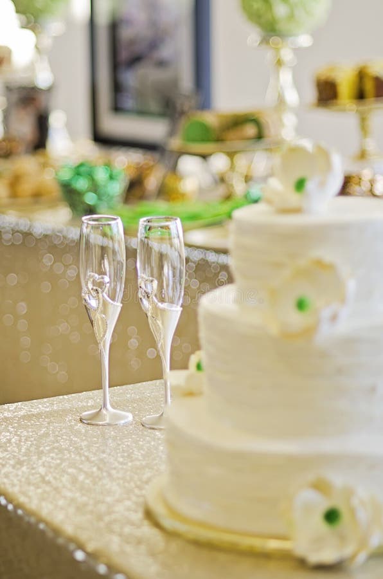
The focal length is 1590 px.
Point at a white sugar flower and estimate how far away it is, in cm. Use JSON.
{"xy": [309, 300], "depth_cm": 145.9}
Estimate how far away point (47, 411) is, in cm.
192.9
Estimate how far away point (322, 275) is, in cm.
145.9
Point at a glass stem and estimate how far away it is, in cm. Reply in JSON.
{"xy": [105, 373], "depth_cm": 194.5}
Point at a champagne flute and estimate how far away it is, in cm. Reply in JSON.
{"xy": [162, 290], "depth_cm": 185.4}
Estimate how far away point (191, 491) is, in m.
1.541
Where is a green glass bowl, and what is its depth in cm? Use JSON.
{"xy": [91, 187], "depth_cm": 340.4}
